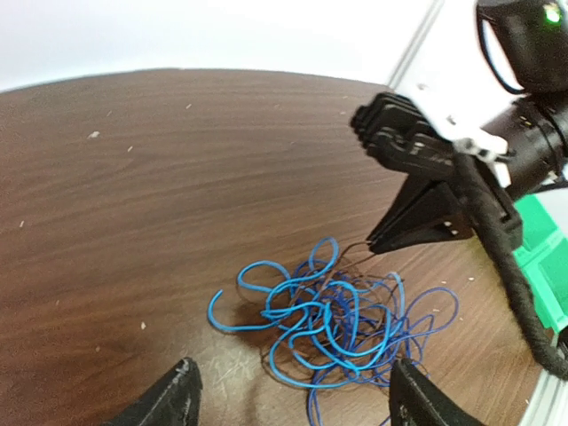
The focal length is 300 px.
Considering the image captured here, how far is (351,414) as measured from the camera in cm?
19.4

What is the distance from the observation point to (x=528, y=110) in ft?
0.456

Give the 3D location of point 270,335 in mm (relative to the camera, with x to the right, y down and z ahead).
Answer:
(-16, 87, 220)

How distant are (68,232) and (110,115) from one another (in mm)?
187

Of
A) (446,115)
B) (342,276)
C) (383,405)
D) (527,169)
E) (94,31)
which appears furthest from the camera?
(94,31)

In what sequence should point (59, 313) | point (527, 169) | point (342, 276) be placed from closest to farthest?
point (527, 169) → point (59, 313) → point (342, 276)

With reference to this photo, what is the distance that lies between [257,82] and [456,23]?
58.2 centimetres

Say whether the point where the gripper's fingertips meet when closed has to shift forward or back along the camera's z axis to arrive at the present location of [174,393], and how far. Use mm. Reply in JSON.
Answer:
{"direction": "back", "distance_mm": 21}

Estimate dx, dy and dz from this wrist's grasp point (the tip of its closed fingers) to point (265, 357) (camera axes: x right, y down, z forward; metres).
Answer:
(-0.020, 0.048, 0.114)

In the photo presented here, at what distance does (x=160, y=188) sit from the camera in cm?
27.5

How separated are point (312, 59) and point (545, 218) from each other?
0.599 m

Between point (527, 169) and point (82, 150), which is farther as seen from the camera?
point (82, 150)

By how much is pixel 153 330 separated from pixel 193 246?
83 mm

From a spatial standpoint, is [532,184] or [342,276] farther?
[342,276]

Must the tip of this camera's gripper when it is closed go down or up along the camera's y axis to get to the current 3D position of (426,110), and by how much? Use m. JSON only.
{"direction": "up", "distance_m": 0.095}

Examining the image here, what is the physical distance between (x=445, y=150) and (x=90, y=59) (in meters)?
0.527

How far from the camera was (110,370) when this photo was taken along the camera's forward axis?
16.1 cm

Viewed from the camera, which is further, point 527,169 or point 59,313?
point 59,313

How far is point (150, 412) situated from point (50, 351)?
0.549ft

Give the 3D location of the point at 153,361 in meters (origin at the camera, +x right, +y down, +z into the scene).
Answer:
(-0.096, 0.097, 0.177)

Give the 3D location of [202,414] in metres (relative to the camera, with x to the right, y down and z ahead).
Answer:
(-0.059, 0.129, 0.165)

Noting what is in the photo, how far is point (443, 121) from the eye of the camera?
102mm

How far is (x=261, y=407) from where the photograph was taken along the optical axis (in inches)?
7.12

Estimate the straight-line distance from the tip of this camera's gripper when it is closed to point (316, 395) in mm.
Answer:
132

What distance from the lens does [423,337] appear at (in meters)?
0.262

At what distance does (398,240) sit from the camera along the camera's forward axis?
0.202m

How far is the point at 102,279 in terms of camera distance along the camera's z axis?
199 mm
